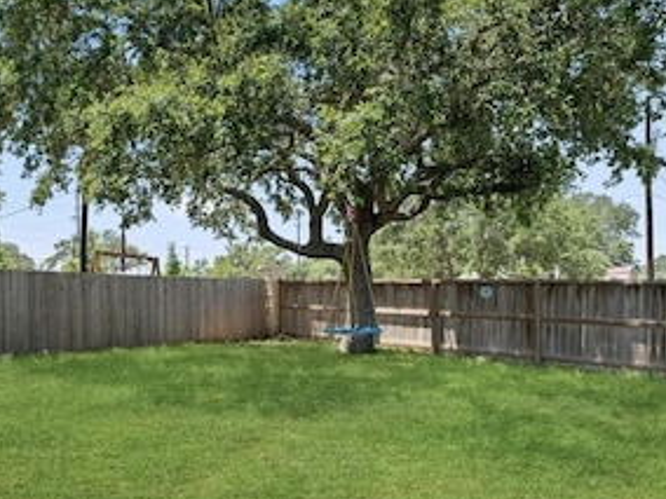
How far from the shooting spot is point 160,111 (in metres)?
9.56

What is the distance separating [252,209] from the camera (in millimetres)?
13151

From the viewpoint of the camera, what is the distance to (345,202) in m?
12.4

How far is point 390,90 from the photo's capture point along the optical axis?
10193 mm

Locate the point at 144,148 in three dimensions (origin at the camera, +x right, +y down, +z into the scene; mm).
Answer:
(-2552, -1368, 10112)

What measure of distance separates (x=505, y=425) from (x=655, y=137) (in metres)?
7.08

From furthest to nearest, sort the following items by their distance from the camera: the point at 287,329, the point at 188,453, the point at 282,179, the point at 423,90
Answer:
the point at 287,329, the point at 282,179, the point at 423,90, the point at 188,453

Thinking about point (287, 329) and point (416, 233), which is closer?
point (287, 329)

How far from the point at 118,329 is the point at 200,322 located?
1.93 metres

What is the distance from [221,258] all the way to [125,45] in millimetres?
17944

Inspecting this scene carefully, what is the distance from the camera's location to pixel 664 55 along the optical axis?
10818mm

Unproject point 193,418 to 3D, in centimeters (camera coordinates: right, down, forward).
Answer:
(-116, 140, 623)

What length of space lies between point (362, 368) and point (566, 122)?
161 inches

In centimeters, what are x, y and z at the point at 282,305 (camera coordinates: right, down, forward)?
(-108, 116, 1589)

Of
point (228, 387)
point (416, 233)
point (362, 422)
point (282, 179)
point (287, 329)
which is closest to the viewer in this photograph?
point (362, 422)

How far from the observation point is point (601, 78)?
10.3m

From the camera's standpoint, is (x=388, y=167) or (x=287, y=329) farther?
(x=287, y=329)

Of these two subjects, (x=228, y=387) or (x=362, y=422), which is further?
(x=228, y=387)

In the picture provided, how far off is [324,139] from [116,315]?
5363mm

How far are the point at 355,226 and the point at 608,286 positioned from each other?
3.65 metres

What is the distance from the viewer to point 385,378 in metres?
9.16

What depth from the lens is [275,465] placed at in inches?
187

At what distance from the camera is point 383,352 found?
12636 millimetres
